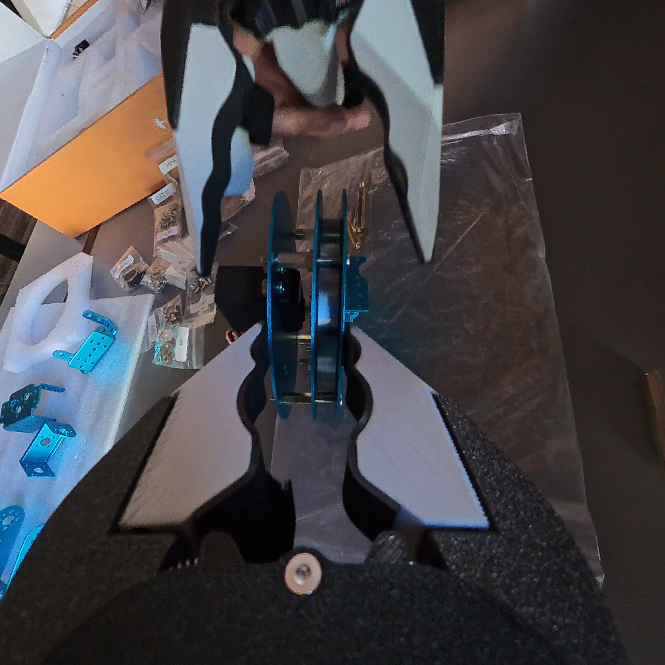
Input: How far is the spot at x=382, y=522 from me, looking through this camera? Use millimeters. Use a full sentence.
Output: The spot at x=382, y=522 lies at roughly 68 mm from the camera.
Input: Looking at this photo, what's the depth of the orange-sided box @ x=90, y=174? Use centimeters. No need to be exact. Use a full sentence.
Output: Seen from the camera, the orange-sided box @ x=90, y=174 lies at a depth of 37 cm.
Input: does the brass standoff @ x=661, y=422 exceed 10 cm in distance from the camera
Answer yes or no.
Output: Yes.
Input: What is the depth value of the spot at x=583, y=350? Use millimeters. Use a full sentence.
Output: Measured from the camera, the spot at x=583, y=350 is 191 mm away.
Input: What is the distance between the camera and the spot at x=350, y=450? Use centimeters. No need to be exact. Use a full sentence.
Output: Seen from the camera, the spot at x=350, y=450 lies at a depth of 8 cm.
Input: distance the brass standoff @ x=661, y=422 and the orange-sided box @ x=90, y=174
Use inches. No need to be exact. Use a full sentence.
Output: The distance from the brass standoff @ x=661, y=422 to the orange-sided box @ x=90, y=174 is 20 in.
